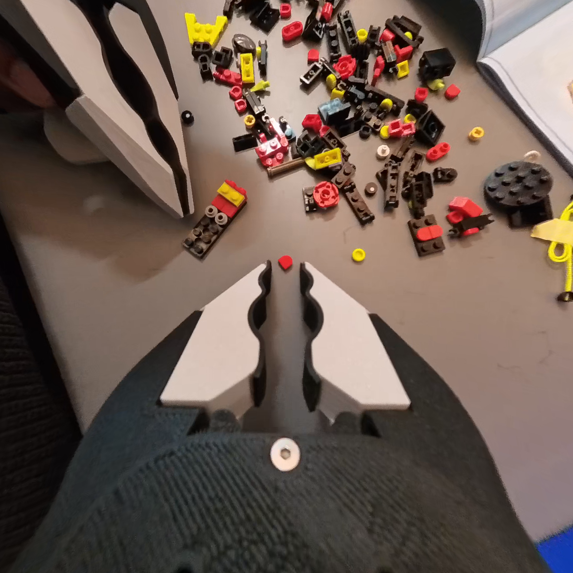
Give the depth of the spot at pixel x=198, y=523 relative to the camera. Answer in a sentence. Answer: Along the camera's viewing axis, the spot at pixel x=198, y=523 is 4.1 centimeters out.
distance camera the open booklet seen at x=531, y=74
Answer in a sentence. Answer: From the look of it, the open booklet seen at x=531, y=74 is 16.4 centimeters from the camera.
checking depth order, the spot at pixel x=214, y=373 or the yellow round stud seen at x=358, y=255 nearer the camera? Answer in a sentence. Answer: The nearer to the camera, of the spot at pixel x=214, y=373 and the yellow round stud seen at x=358, y=255, is the spot at pixel x=214, y=373.
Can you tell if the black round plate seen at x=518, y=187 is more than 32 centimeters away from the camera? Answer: no
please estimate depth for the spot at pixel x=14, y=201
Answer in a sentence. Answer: Looking through the camera, the spot at pixel x=14, y=201 is about 16.7 centimeters away.
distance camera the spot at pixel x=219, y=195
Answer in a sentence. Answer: The spot at pixel x=219, y=195 has a depth from the camera of 15.8 centimeters.
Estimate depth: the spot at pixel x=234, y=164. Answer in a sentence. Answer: From the viewpoint of this photo, the spot at pixel x=234, y=164 is 16.7 centimeters away.
